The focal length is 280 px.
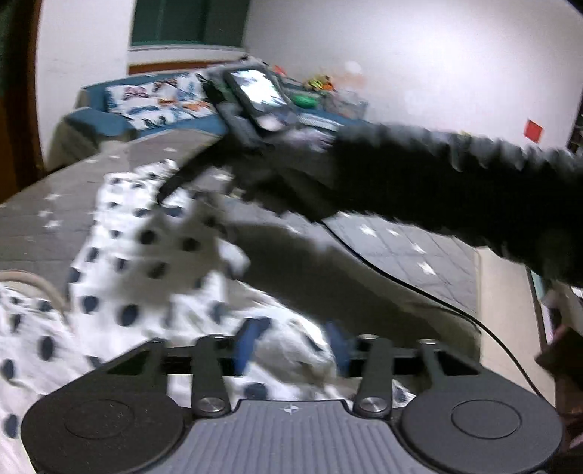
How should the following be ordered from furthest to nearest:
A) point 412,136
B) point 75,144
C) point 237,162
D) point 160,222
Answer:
point 75,144, point 160,222, point 237,162, point 412,136

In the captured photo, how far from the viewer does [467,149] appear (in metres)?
0.197

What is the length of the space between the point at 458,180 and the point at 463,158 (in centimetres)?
2.1

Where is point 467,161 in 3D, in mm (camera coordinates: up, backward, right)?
(67, -196, 150)

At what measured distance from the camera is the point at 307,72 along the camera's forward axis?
2920 mm

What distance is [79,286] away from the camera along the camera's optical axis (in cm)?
18.7

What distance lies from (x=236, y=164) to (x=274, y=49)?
11.767ft

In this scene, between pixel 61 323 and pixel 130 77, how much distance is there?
7.287 ft

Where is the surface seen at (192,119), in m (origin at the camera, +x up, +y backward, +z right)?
(0.893, -1.870, -0.740)

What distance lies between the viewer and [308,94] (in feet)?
9.172

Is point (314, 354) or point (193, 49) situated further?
point (193, 49)

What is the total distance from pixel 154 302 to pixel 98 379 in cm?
15.6

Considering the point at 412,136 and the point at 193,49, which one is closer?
the point at 412,136

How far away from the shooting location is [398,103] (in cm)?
256.7

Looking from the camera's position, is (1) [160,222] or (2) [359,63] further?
(2) [359,63]

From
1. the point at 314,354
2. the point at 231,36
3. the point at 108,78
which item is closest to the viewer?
the point at 314,354

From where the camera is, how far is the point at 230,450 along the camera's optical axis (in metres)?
0.044

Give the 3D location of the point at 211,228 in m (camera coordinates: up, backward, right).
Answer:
(0.010, -0.293, -0.087)

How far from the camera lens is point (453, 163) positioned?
0.202 m

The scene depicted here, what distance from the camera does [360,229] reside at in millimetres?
344

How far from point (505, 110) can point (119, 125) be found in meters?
3.157

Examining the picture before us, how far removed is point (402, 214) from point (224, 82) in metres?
0.198

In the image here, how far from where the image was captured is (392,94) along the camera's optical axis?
255.7 cm
